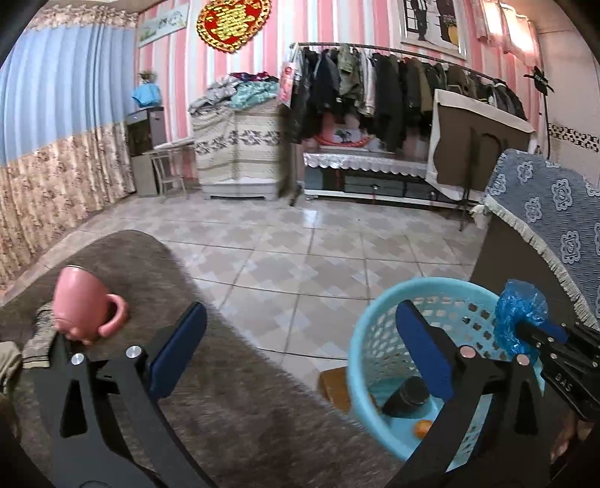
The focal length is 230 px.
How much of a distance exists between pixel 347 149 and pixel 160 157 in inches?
75.62

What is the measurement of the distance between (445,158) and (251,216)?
1461 mm

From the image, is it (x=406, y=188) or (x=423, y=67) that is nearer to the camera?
(x=423, y=67)

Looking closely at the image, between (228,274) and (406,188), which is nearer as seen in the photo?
(228,274)

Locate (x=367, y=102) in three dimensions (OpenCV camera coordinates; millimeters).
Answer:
(469, -943, 1359)

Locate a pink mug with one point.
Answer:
[84, 302]

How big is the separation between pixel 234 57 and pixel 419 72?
5.573ft

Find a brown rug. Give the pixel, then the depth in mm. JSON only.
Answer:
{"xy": [210, 379], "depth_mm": 157}

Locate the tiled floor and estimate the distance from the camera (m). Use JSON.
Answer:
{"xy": [300, 258], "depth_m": 1.194}

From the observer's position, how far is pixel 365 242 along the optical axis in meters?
1.331

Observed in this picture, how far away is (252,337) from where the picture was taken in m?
0.756

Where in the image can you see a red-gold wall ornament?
(233, 23)

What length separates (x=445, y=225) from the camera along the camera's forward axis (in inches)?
60.54

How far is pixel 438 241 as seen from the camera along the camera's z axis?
4.389 ft

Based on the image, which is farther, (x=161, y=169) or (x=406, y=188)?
(x=161, y=169)

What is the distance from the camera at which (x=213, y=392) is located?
0.146 metres

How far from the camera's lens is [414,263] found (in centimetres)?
113.9

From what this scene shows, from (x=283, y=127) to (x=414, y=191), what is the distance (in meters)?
1.201

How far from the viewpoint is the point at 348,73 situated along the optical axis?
1.225 meters

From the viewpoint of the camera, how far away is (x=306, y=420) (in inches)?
5.18

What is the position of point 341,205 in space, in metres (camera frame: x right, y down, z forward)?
(0.337, -0.270, 1.836)
